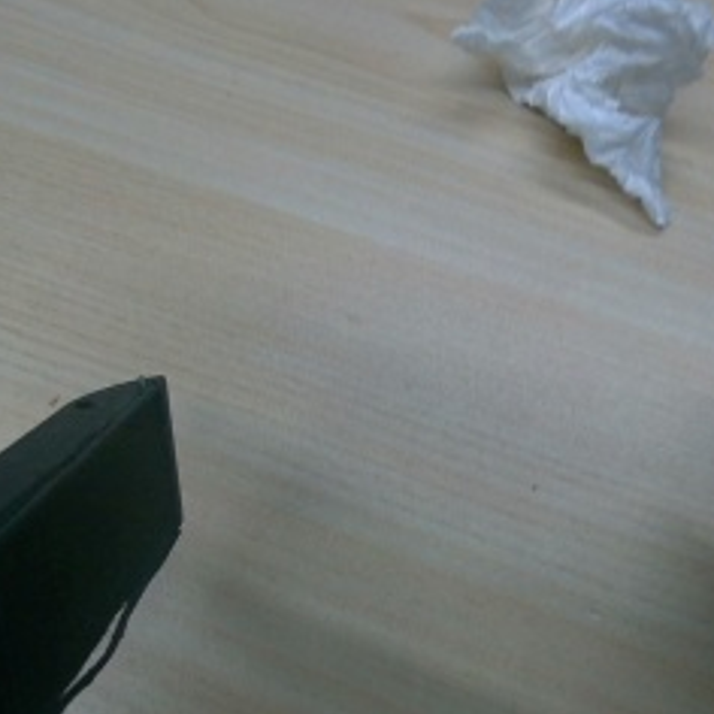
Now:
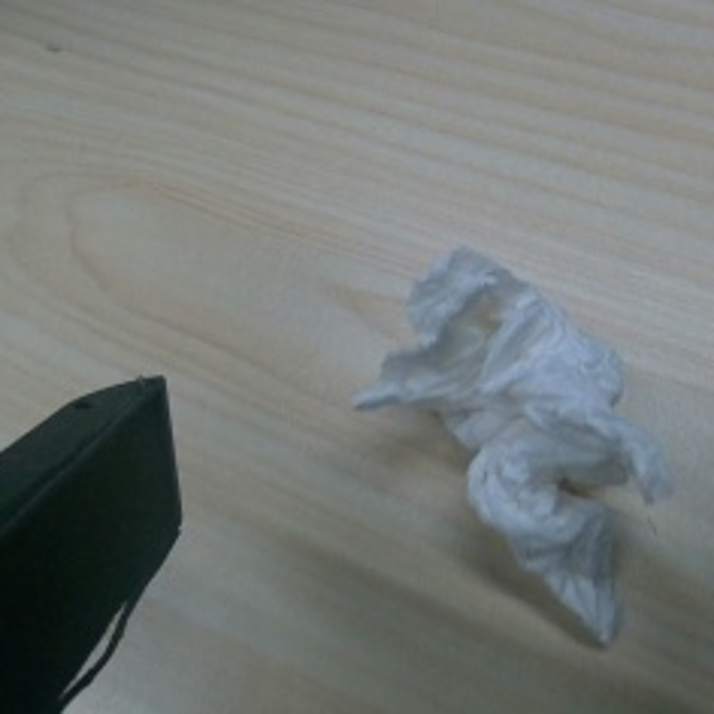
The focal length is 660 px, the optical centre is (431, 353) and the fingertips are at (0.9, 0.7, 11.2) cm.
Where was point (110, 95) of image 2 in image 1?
out of view
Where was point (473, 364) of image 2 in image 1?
[546, 18]
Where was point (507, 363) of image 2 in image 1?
out of view
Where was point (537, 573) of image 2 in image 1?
[605, 166]
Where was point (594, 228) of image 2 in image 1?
out of view
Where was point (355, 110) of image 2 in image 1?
out of view
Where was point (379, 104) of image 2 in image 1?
out of view
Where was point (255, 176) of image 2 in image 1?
out of view
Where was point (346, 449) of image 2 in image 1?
[429, 113]
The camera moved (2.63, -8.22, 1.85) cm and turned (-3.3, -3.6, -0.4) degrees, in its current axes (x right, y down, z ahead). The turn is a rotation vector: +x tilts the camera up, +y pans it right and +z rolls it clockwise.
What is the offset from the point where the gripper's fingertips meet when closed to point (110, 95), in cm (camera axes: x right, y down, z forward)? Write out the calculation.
Same point in image 1: out of view, so can't triangulate
Depth ≈ 17.0 cm
Right of the camera = (x − centre x) × depth / focal length = (110 − 431) × 17.0 / 660 = -8.3 cm
Down from the camera = (y − centre y) × depth / focal length = (95 − 353) × 17.0 / 660 = -6.6 cm
Offset = (right, down, depth) − fingertips = (-8.3, -6.6, 17.0) − (0.9, 0.7, 11.2) = (-9.2, -7.3, 5.8) cm
Between the fingers? no
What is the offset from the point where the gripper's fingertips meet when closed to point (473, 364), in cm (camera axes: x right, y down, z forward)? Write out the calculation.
Same point in image 1: (546, 18)
Lens distortion: small
Corrected for the turn = (546, 18) rotated by (3.3, 3.6, 0.4) degrees = (596, -35)
Shift in y = -35 − 364 = -399 px
Pixels from centre = -35 − 353 = -388 px
Depth = (focal length × move down − pixels from centre × move ahead) / shift = (660 × (-8.22) − (-388) × 1.85) / (-399) = (-5425.2 − (-717.8)) / (-399) = -4707.4 / (-399) = 11.8 cm
Right of the camera = (x − centre x) × depth / focal length = (473 − 431) × 11.8 / 660 = 0.8 cm
Down from the camera = (y − centre y) × depth / focal length = (364 − 353) × 11.8 / 660 = 0.2 cm
Offset = (right, down, depth) − fingertips = (0.8, 0.2, 11.8) − (0.9, 0.7, 11.2) = (-0.1, -0.5, 0.6) cm
Between the fingers? maybe
